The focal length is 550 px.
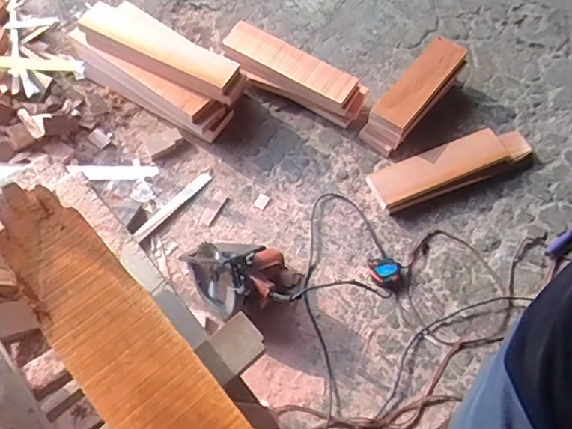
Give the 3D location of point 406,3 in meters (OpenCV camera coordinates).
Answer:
(0.421, -0.740, 1.920)

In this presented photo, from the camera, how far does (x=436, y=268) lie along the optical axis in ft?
5.013

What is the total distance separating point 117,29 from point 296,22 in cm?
61.6

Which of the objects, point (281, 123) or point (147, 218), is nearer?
point (147, 218)

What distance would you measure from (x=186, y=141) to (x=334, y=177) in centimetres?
45.5

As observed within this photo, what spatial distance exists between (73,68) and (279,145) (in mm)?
676

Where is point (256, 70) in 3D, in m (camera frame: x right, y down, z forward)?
(-0.090, -0.439, 1.665)

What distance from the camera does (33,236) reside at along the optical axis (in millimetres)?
653

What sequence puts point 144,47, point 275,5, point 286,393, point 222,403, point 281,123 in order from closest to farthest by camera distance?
point 222,403 < point 286,393 < point 144,47 < point 281,123 < point 275,5

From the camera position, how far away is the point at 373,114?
1.625m

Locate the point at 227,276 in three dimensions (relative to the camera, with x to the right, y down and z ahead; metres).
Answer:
(-0.145, 0.154, 1.358)

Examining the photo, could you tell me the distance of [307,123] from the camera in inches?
67.36

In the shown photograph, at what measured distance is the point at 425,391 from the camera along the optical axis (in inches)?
54.26

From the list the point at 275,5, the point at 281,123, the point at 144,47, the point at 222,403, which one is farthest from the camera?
the point at 275,5

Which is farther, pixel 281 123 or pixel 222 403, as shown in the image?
pixel 281 123

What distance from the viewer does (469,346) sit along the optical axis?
143.7 cm

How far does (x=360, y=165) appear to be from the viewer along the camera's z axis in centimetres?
166.1

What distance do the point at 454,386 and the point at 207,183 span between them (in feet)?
2.816

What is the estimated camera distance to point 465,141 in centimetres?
165.2

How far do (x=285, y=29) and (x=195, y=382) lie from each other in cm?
151.3

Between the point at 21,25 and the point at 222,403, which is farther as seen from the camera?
the point at 21,25

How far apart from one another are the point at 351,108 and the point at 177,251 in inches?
26.68

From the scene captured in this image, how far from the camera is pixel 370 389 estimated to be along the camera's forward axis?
1370mm
